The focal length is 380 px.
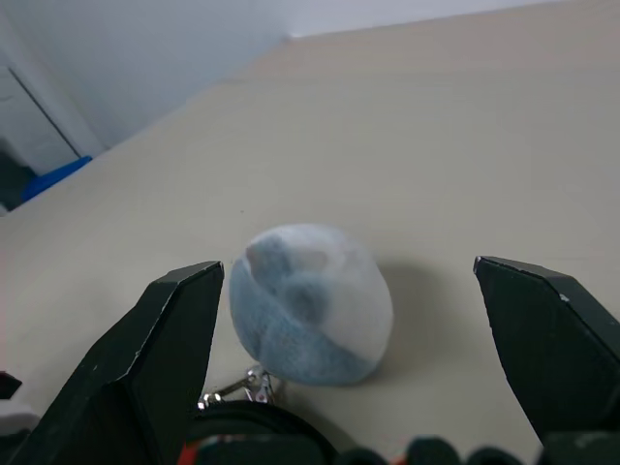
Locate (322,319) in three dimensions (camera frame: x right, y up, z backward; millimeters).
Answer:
(6, -31, -136)

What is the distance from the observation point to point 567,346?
67mm

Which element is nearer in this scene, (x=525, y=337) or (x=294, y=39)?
(x=525, y=337)

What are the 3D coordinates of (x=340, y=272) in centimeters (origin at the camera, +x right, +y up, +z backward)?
(1.4, -1.5, -14.7)

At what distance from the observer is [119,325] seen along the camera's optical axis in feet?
0.216

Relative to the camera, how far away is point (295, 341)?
5.60 inches

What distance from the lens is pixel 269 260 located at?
0.447 ft

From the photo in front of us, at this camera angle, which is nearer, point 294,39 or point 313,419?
point 313,419

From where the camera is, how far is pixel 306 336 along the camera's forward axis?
0.140 m

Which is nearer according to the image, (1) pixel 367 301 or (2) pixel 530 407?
(2) pixel 530 407

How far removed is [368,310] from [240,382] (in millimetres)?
86

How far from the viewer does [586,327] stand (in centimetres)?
6.4

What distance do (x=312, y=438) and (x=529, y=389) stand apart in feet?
0.372

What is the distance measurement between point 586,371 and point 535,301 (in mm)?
16

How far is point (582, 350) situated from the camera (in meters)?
0.064

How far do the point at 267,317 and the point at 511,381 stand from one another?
0.279 feet

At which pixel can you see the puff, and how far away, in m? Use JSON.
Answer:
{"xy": [310, 302], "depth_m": 0.133}

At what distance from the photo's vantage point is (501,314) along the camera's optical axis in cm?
9.0
